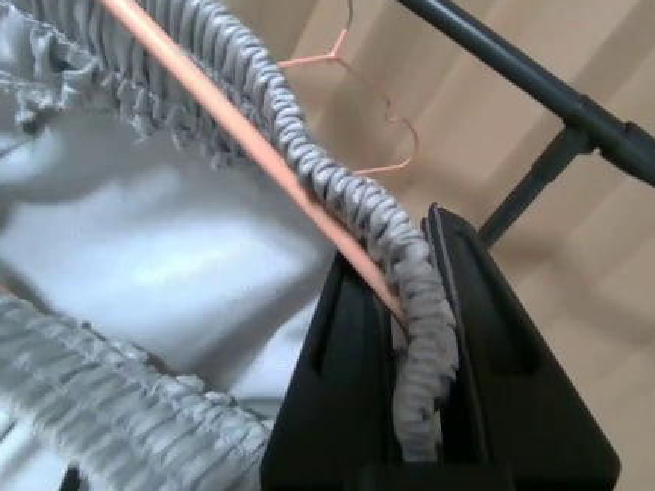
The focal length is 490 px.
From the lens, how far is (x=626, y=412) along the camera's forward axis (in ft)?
2.202

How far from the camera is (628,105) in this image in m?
0.457

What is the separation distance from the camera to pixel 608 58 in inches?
17.44

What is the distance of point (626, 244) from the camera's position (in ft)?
1.766

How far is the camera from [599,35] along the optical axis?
0.437 metres

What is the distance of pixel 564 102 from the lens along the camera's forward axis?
32.5 cm

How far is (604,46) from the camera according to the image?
0.439 metres
